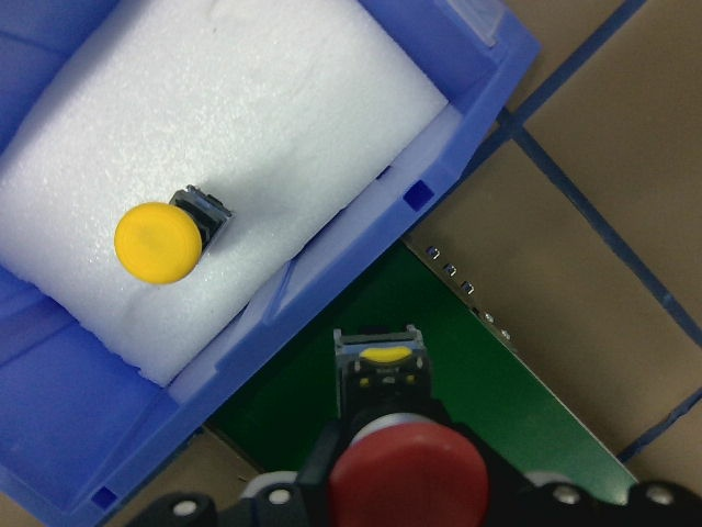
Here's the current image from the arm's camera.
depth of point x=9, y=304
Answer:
28.8 centimeters.
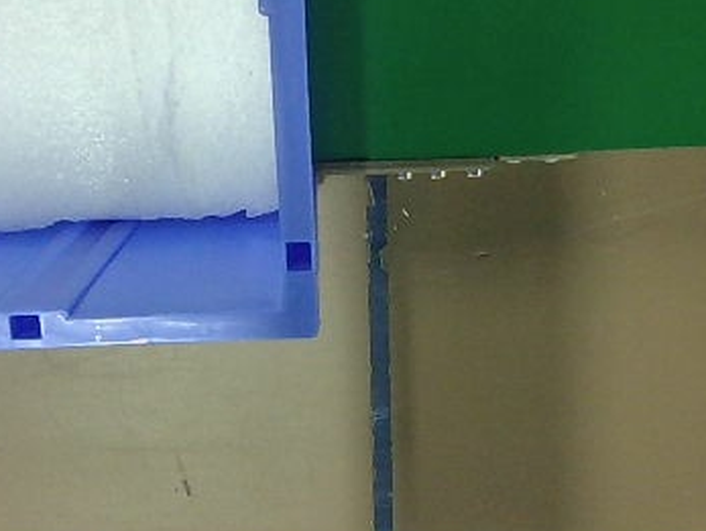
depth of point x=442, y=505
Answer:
50.3 centimeters.
